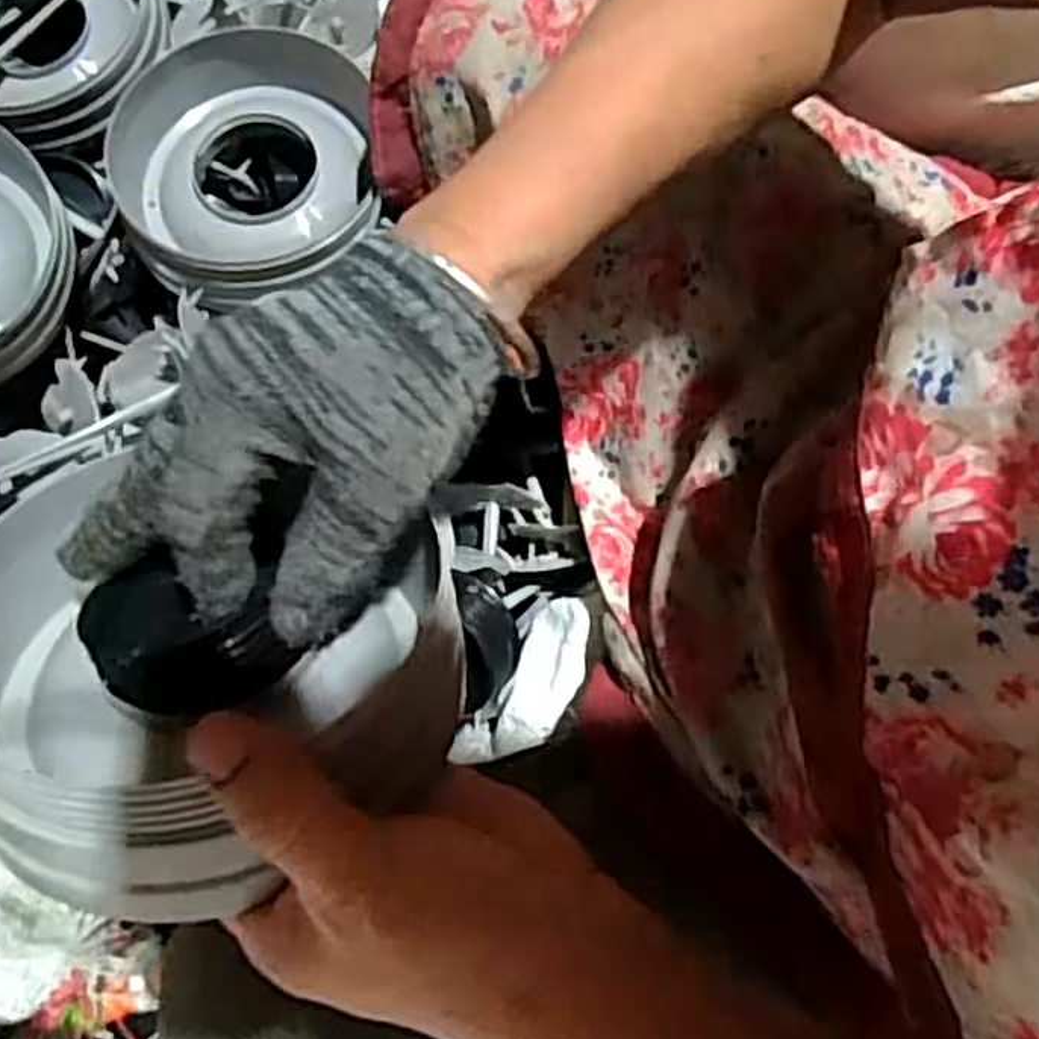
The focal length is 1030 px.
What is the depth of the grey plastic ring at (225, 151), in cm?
58.7
